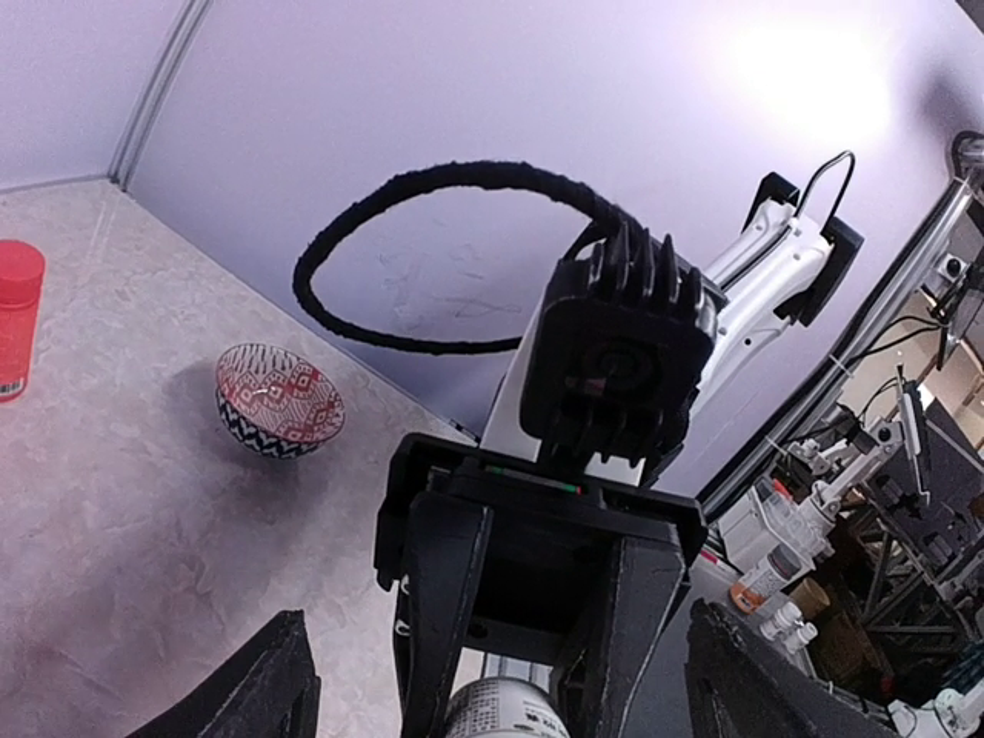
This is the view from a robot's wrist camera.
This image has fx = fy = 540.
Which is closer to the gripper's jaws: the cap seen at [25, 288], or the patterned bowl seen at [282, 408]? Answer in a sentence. I'd say the cap.
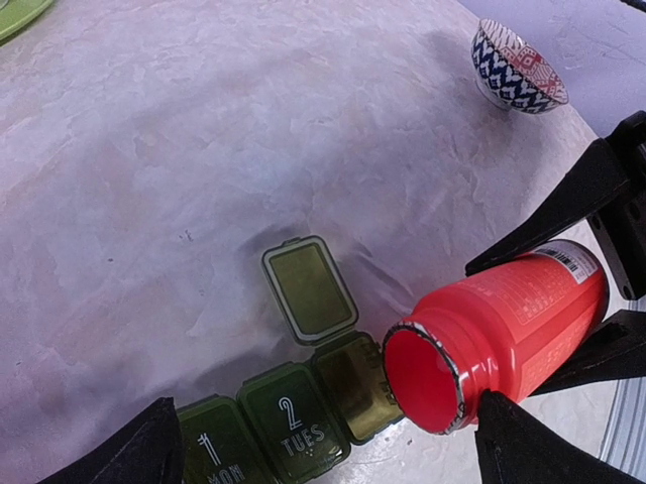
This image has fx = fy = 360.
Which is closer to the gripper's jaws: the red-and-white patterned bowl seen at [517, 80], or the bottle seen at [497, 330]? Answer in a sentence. I'd say the bottle.
